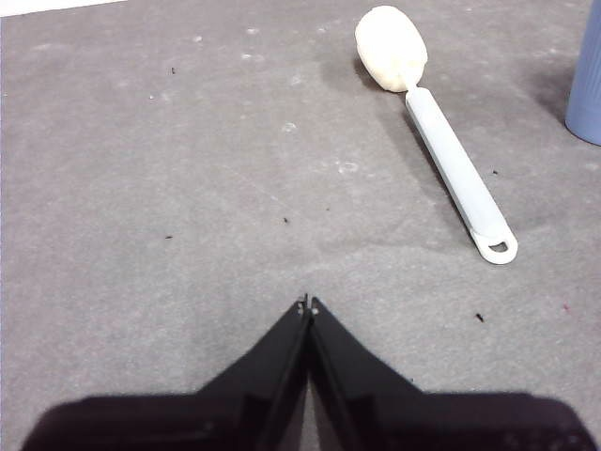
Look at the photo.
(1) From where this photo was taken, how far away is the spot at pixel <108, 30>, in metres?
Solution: Maybe 0.532 metres.
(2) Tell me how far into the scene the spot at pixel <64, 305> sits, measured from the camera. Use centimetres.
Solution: Depth: 22.9 centimetres.
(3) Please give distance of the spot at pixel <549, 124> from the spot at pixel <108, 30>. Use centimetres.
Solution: Approximately 50.6 centimetres.
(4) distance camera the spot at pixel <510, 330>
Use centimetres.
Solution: Maybe 20.4 centimetres.
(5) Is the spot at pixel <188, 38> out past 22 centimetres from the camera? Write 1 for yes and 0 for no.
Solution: 1
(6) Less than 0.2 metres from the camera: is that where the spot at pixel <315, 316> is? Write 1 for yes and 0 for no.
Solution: 1
